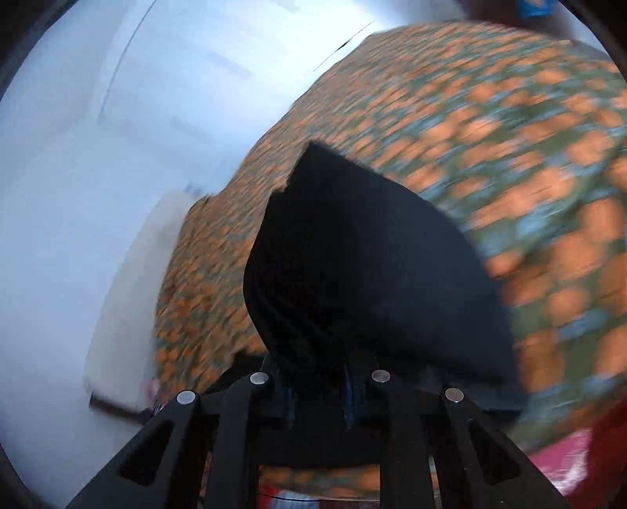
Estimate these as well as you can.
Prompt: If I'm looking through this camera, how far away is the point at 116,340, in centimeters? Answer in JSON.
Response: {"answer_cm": 89.4}

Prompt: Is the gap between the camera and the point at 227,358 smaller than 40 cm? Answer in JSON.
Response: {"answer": false}

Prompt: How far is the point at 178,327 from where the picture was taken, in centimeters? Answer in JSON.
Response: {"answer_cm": 91.3}

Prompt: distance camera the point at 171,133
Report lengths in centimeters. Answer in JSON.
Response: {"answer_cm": 182.1}

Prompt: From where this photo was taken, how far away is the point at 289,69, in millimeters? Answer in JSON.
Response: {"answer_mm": 1539}

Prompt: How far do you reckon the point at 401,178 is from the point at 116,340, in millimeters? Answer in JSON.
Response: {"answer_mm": 1390}

